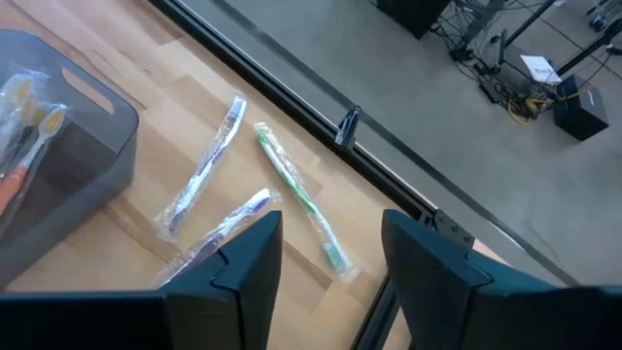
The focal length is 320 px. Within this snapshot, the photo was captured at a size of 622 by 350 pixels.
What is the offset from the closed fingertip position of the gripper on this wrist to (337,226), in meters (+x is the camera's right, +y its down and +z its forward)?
(0.022, 0.043, 0.256)

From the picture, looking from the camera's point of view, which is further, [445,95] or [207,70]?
[445,95]

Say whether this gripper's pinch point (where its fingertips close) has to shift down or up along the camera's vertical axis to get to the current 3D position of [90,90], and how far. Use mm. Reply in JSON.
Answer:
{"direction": "up", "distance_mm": 93}

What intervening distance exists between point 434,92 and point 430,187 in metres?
0.818

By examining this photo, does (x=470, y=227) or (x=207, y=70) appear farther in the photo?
(x=470, y=227)

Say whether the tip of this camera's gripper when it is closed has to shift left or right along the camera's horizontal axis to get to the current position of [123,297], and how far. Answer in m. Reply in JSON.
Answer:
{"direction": "left", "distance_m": 0.032}

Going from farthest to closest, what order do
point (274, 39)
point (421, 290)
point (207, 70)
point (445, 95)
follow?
point (445, 95)
point (274, 39)
point (207, 70)
point (421, 290)

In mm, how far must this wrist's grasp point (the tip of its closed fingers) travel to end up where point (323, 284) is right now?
236

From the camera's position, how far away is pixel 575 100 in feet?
8.040

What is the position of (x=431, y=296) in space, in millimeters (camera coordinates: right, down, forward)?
(29, 29, 74)

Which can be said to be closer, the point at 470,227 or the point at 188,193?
the point at 188,193

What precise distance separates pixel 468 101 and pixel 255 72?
2.276 metres

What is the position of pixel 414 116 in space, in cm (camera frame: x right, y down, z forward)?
(66.4, -35.5, 199.4)

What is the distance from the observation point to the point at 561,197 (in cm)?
209.5

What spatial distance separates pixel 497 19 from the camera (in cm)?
296.3

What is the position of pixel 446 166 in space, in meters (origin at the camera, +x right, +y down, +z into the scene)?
(0.810, -0.034, 1.862)

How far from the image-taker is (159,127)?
0.347 meters

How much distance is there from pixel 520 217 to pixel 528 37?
2.155m

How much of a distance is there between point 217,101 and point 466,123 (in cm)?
212.4

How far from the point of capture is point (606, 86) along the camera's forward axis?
331.6cm

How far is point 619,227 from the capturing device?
214.8cm

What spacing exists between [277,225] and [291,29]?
2093 mm

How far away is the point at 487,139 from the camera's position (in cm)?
213.9

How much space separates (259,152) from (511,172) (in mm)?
2165

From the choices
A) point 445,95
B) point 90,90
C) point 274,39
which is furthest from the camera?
point 445,95

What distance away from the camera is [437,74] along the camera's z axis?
91.65 inches

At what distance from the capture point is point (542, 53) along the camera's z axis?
2.947m
